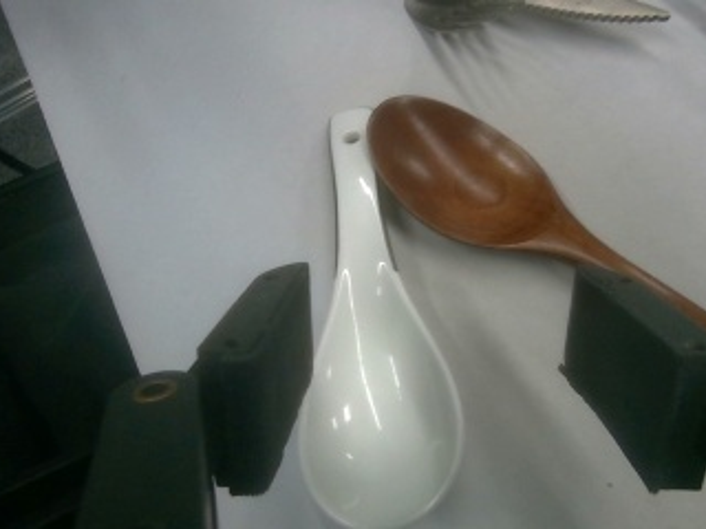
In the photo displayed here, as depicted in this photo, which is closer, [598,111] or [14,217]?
[598,111]

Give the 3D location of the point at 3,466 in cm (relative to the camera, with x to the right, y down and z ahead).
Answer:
(-13.7, 8.0, 20.1)

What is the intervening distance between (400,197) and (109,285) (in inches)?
4.20

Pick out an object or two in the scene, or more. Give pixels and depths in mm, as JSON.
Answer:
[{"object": "wooden spoon", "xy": [471, 175], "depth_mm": 142}, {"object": "white spoon", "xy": [382, 364], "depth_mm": 134}]

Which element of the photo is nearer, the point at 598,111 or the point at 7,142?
the point at 598,111

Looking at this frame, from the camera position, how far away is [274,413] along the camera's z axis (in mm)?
76

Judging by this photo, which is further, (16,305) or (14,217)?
(14,217)

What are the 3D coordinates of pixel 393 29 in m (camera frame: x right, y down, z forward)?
(0.017, -0.093, 0.189)

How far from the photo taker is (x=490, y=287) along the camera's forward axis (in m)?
0.15

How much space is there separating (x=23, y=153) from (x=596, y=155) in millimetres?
1218

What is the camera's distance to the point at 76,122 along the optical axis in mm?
204

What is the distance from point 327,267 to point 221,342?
8.8 centimetres

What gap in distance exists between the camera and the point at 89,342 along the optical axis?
0.23 metres

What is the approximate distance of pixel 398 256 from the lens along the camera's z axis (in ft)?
0.51

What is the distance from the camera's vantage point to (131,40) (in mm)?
214

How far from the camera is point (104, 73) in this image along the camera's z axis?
0.691 feet

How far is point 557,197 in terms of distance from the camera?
0.463ft
